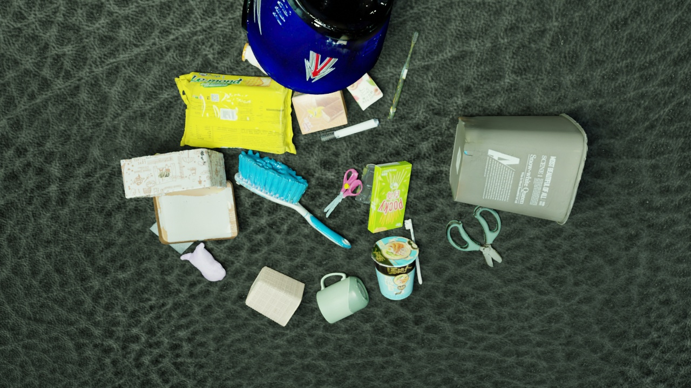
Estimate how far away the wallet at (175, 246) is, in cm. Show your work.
Edges: (149, 227), (187, 249)
Actual size parallel to the image plane ~ 10.2 cm
Apparent size = sqrt((187 - 149)**2 + (249 - 227)**2) = 44 px
Focal length ~ 500 px
Depth = focal length * actual size / apparent size = 500 * 10.2 / 44 = 115.9 cm
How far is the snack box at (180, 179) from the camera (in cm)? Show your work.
Edges: (147, 180), (213, 180)
Actual size parallel to the image plane ~ 14.8 cm
Apparent size = 213 - 147 = 66 px
Depth = focal length * actual size / apparent size = 500 * 14.8 / 66 = 112.1 cm
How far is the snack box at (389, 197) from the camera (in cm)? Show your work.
Edges: (393, 162), (384, 230)
Actual size parallel to the image plane ~ 15.4 cm
Apparent size = sqrt((393 - 384)**2 + (230 - 162)**2) = 69 px
Depth = focal length * actual size / apparent size = 500 * 15.4 / 69 = 111.6 cm
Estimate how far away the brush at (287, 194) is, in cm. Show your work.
Edges: (234, 175), (351, 246)
Actual size parallel to the image plane ~ 30.5 cm
Apparent size = sqrt((351 - 234)**2 + (246 - 175)**2) = 137 px
Depth = focal length * actual size / apparent size = 500 * 30.5 / 137 = 111.3 cm
